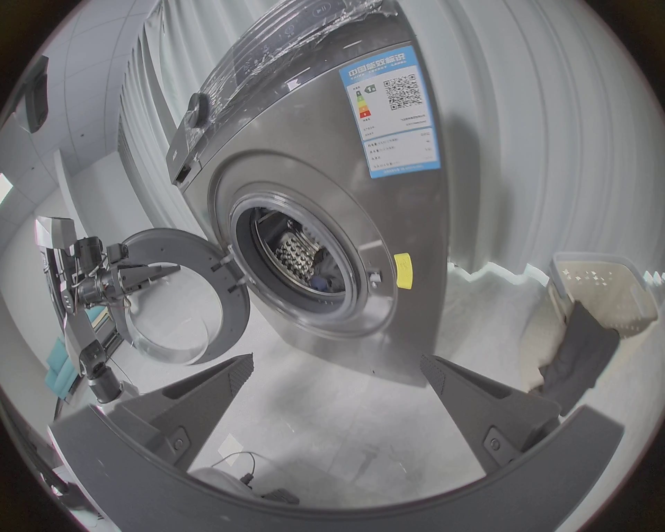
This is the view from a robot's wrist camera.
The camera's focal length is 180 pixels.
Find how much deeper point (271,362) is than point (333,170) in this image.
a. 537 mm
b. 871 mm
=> a.
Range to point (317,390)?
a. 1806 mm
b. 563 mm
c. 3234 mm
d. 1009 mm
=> b.
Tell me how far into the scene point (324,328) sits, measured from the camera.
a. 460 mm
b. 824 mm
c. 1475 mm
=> a.
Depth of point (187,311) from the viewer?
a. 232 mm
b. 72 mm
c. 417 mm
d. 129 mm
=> c.
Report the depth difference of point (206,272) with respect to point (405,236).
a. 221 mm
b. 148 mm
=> a.
